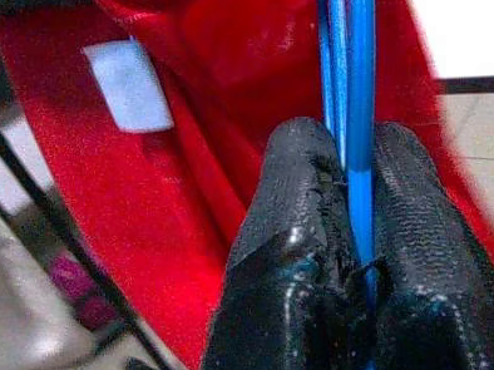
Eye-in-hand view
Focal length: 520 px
Q1. Need to know how long the white label is before moving on. (Unit: centimetres) Tell me briefly.
A1. Looks like 2.8 centimeters.

